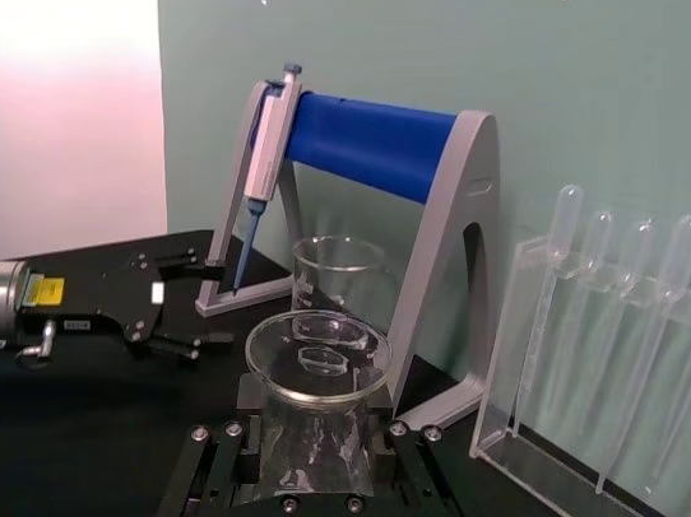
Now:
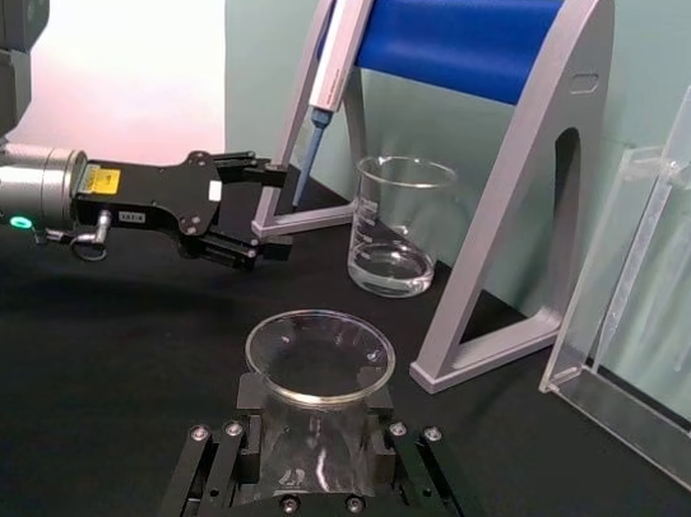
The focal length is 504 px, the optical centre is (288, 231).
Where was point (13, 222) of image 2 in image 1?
out of view
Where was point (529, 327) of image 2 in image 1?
[457, 394]
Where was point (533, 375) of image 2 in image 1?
[464, 439]
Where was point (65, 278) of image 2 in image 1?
[7, 378]
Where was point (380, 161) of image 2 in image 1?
[314, 241]
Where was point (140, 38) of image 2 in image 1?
[78, 117]
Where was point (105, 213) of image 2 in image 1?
[50, 323]
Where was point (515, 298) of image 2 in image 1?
[445, 363]
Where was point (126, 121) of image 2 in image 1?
[65, 197]
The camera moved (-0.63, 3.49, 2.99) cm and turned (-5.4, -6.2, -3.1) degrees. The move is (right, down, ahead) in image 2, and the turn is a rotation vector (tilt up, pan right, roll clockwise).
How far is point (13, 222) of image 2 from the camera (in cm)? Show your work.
In image 1: out of view, so can't triangulate
Depth ≈ 33.4 cm
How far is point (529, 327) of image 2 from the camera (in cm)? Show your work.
In image 1: (457, 394)
Lens distortion: small
With the camera's turn undone = (457, 394) rotated by (5.4, 6.2, 3.1) degrees = (507, 359)
Shift in y = 359 - 327 = 32 px
Pixels from centre = 359 - 231 = 128 px
Depth = (focal length × move down - pixels from centre × move ahead) / shift = (504 × 3.49 - 128 × 2.99) / 32 = (1758.96 - 382.72) / 32 = 1376.24 / 32 = 43.0 cm
